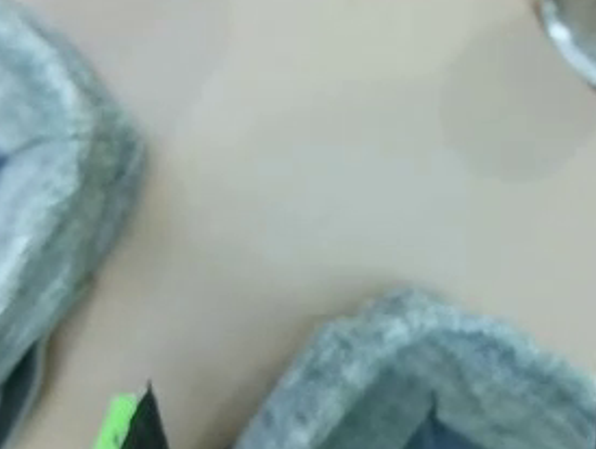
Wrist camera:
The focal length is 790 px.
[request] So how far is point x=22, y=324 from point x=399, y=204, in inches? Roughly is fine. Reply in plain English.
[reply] My estimate is 5 inches.
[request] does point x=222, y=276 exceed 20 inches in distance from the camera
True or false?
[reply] false
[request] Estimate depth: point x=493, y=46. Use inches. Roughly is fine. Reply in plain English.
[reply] Looks like 10 inches.
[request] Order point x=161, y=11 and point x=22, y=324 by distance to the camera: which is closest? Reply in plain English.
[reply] Point x=22, y=324 is in front.
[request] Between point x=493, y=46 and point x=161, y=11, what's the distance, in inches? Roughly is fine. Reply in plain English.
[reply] The distance is about 4 inches.
